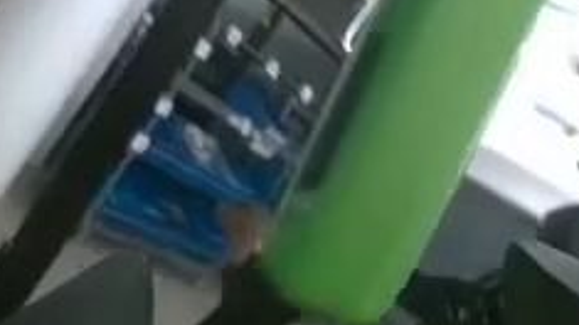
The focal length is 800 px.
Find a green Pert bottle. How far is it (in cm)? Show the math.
Location: (461, 1)
Edges: (357, 48), (491, 110)
Size in pixels = √((491 − 357)² + (110 − 48)²) = 148 px
Actual size ≈ 2.6 cm
Depth = focal length × actual size / size in pixels = 800 × 2.6 / 148 = 14.1 cm
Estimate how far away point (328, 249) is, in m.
0.137
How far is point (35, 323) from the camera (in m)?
0.079
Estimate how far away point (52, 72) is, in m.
4.943
